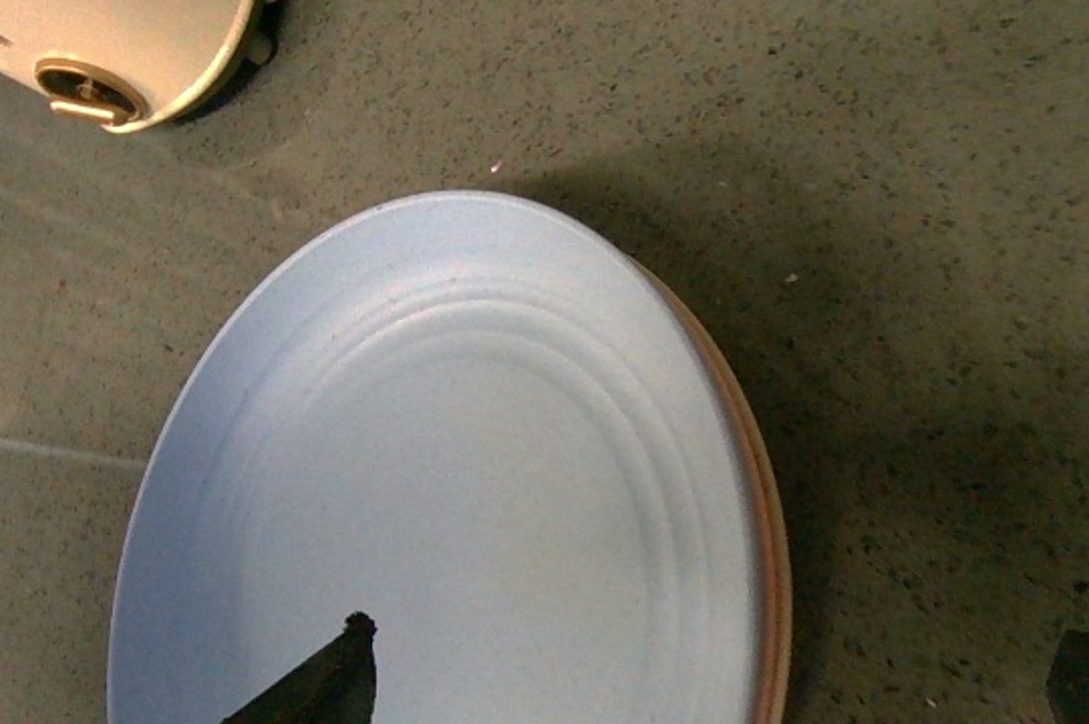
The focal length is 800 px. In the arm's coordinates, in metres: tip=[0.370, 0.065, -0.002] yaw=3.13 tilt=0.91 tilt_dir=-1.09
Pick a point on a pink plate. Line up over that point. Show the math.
Pink plate: pixel (769, 588)
Spot straight below the gripper: (891, 666)
Offset right in the picture ≈ -0.015 m
Offset up in the picture ≈ 0.015 m
Picture right, in the arm's axes = (cos(yaw), sin(yaw)) = (cos(3.13), sin(3.13)) = (-1.000, 0.012)
Picture up, in the arm's axes = (-sin(yaw), cos(yaw)) = (-0.012, -1.000)
Move = offset right × picture right + offset up × picture up = -0.015 × (-1.000, 0.012) + 0.015 × (-0.012, -1.000) = (0.015, -0.015) m
Goal = tip + move = (0.370, 0.065) + (0.015, -0.015) = (0.385, 0.050) m
Distance to move = √(0.015² + (-0.015)²) = 0.021 m
Lined up before the move (within 0.02 m)? 0.021 ≥ 0.02, so no
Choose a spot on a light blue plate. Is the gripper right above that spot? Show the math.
Light blue plate: pixel (447, 608)
Spot straight below the gripper: (891, 666)
Offset right in the picture ≈ -0.115 m
Offset up in the picture ≈ 0.014 m
Picture right, in the arm's axes = (cos(yaw), sin(yaw)) = (cos(3.13), sin(3.13)) = (-1.000, 0.012)
Picture up, in the arm's axes = (-sin(yaw), cos(yaw)) = (-0.012, -1.000)
Move = offset right × picture right + offset up × picture up = -0.115 × (-1.000, 0.012) + 0.014 × (-0.012, -1.000) = (0.115, -0.015) m
Goal = tip + move = (0.370, 0.065) + (0.115, -0.015) = (0.485, 0.050) m
Distance to move = √(0.115² + (-0.015)²) = 0.116 m
Lined up (within 0.02 m)? 0.116 ≥ 0.02, so no
